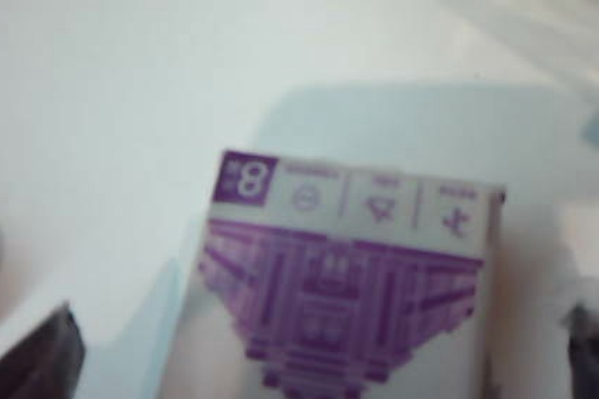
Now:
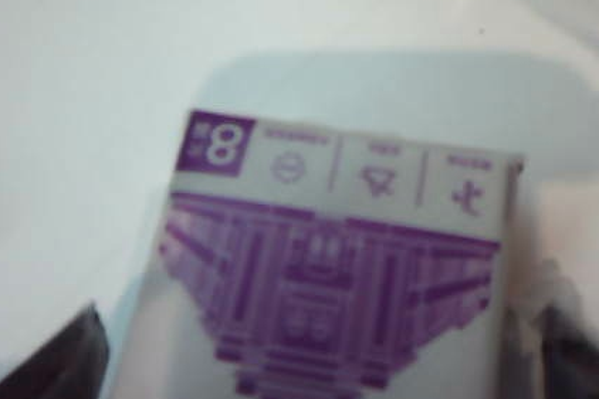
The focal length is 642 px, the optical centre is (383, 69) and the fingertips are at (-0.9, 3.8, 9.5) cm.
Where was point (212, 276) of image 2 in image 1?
[242, 289]
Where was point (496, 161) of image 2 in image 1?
[480, 191]
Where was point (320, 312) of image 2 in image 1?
[332, 319]
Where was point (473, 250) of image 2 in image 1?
[460, 267]
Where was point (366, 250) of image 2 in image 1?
[370, 267]
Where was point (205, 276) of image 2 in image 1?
[236, 289]
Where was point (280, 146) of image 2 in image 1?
[298, 180]
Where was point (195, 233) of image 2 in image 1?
[228, 254]
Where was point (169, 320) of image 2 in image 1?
[207, 326]
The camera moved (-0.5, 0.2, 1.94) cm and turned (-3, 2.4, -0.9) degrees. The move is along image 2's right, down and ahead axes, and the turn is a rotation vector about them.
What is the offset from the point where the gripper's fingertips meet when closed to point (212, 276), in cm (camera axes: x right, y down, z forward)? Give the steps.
Match in image 1: (242, 289)
Lens distortion: small
Corrected for the turn = (242, 289) rotated by (3, -2.4, 0.9) degrees = (213, 252)
Shift in y = 252 − 276 = -24 px
Pixels from centre = 252 − 69 = 183 px
Depth = (focal length × move down − pixels from centre × move ahead) ÷ shift = (642 × 0.2 − 183 × 1.94) ÷ (-24) = (128.4 − 355.02) ÷ (-24) = -226.62 ÷ (-24) = 9.4 cm
Right of the camera = (x − centre x) × depth ÷ focal length = (212 − 383) × 9.4 ÷ 642 = -2.5 cm
Down from the camera = (y − centre y) × depth ÷ focal length = (276 − 69) × 9.4 ÷ 642 = 3.0 cm
From the fingertips = (right, down, depth) − fingertips = (-2.5, 3.0, 9.4) − (-0.9, 3.8, 9.5) = (-1.6, -0.8, -0.1) cm
If I closed now, would that point be between the fingertips? yes
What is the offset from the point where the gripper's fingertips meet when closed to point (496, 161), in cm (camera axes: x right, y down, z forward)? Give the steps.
Match in image 1: (480, 191)
Lens distortion: small
Corrected for the turn = (480, 191) rotated by (3, -2.4, 0.9) degrees = (450, 157)
Shift in x = 450 − 496 = -46 px
Pixels from centre = 450 − 383 = 67 px
Depth = (focal length × move right − pixels from centre × move ahead) ÷ shift = (642 × (-0.5) − 67 × 1.94) ÷ (-46) = (-321 − 129.98) ÷ (-46) = -450.98 ÷ (-46) = 9.8 cm
Right of the camera = (x − centre x) × depth ÷ focal length = (496 − 383) × 9.8 ÷ 642 = 1.7 cm
Down from the camera = (y − centre y) × depth ÷ focal length = (161 − 69) × 9.8 ÷ 642 = 1.4 cm
From the fingertips = (right, down, depth) − fingertips = (1.7, 1.4, 9.8) − (-0.9, 3.8, 9.5) = (2.6, -2.4, 0.3) cm
If I closed now, would that point be between the fingertips? no
